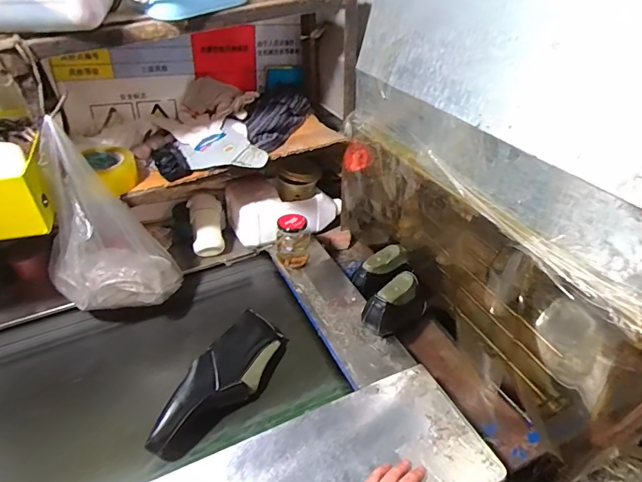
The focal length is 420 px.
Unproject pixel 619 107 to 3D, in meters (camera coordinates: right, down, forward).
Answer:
(0.339, -0.152, 0.478)

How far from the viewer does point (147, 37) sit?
685 millimetres

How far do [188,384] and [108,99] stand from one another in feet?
2.124

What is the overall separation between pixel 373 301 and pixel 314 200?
36.4cm

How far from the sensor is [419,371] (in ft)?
2.509

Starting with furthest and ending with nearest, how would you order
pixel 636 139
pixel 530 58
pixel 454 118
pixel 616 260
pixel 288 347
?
pixel 288 347, pixel 454 118, pixel 530 58, pixel 616 260, pixel 636 139

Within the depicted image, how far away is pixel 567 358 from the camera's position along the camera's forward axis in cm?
86.7

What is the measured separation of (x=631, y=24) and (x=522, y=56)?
0.131 meters

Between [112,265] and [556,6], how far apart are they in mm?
815

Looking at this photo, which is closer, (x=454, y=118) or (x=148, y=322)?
(x=454, y=118)

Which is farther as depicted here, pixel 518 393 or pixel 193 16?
pixel 518 393

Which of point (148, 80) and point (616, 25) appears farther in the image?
point (148, 80)

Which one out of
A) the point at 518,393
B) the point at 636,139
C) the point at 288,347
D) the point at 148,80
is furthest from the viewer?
the point at 148,80

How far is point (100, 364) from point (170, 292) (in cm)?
18.8

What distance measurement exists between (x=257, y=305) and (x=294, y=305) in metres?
0.087

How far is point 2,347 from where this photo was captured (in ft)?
2.820

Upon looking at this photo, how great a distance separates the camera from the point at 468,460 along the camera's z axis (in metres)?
0.649

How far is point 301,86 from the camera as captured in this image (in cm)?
112.3

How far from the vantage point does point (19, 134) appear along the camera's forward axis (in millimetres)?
749

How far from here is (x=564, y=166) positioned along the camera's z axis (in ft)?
1.731

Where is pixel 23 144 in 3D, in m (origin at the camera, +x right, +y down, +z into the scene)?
(-0.534, -0.174, 0.756)

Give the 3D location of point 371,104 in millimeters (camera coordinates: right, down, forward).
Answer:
(106, -284, 874)

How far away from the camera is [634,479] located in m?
0.901
